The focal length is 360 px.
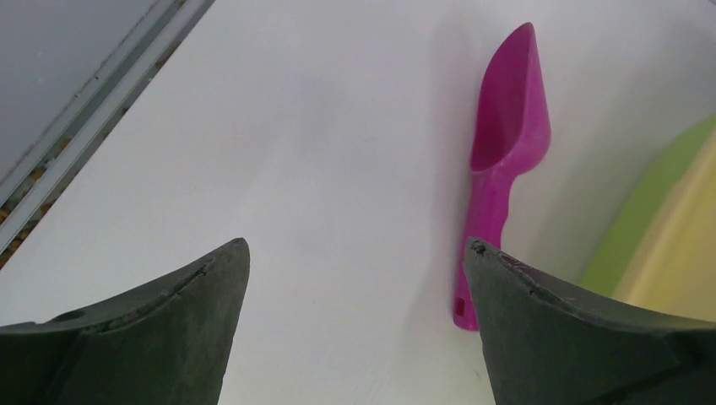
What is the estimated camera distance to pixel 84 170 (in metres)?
0.241

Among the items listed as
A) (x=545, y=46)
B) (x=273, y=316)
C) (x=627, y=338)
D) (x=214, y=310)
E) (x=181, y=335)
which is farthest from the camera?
(x=545, y=46)

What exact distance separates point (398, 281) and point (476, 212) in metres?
0.075

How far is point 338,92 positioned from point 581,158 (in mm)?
219

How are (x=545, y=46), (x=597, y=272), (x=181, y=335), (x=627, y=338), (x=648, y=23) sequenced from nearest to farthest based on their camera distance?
(x=627, y=338), (x=181, y=335), (x=597, y=272), (x=545, y=46), (x=648, y=23)

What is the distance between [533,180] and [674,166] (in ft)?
0.316

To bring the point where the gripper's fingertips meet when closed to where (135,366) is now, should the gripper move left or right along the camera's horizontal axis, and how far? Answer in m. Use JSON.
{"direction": "left", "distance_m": 0.044}

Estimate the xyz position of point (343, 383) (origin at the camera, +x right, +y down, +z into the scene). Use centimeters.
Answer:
(-1.1, 12.1, 24.4)

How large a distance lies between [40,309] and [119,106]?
141 mm

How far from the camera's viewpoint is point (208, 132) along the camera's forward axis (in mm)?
261

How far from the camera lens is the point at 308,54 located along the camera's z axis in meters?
0.288

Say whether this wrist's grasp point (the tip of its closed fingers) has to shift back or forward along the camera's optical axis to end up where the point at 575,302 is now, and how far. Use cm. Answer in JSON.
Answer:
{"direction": "back", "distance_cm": 6.7}

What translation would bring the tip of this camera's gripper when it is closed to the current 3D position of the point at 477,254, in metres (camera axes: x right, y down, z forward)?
(0.044, 0.000, -0.018)

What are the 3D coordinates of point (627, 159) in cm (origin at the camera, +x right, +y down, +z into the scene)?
(24.3, -4.1, 32.6)

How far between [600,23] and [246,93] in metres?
0.345

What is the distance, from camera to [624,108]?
336 millimetres

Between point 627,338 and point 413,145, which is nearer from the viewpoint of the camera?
point 627,338

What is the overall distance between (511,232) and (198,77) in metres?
0.269

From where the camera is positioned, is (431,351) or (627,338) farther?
(431,351)

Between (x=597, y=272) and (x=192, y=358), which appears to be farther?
(x=597, y=272)

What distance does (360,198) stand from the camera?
27.2 cm

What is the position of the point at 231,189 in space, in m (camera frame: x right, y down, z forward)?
(-0.091, -0.010, 0.256)

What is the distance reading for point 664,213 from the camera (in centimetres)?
22.9

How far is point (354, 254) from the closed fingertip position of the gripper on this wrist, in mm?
115

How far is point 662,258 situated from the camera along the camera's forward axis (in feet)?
0.721

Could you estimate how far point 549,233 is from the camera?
0.296 meters

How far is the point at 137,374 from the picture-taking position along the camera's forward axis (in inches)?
2.93
